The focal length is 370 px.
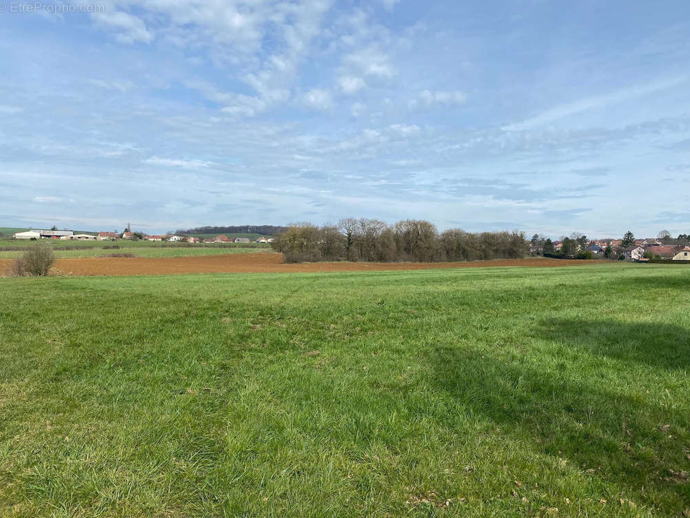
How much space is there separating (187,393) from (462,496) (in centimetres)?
451

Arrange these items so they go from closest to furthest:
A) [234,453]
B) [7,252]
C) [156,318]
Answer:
[234,453] → [156,318] → [7,252]

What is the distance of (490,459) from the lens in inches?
164

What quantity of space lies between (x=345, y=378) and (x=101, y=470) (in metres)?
3.76

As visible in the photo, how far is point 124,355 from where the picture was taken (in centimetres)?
787

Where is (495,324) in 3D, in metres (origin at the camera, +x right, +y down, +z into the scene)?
(4.38, 1.92, 10.76)

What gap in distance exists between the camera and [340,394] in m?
6.01

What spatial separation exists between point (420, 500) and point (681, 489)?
2.58 m

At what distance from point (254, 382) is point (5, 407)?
3.53 meters

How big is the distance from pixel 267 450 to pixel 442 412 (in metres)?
2.50

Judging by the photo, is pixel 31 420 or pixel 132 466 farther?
pixel 31 420

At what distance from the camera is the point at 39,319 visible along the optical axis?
35.0ft

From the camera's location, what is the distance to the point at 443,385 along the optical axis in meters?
6.32

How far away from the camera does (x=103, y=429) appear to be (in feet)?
16.0

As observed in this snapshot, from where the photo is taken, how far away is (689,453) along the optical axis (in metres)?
4.22

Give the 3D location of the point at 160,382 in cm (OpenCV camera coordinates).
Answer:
(-324, 218, 661)

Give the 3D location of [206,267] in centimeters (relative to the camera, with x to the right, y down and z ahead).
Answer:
(-1916, 129, 5202)

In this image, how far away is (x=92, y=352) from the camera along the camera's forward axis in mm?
7966

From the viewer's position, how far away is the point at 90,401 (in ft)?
19.0

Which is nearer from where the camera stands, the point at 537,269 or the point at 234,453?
the point at 234,453

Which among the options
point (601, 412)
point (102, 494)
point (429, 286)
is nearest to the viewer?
point (102, 494)

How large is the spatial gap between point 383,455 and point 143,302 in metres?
11.6

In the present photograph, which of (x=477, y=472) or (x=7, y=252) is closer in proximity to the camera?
(x=477, y=472)
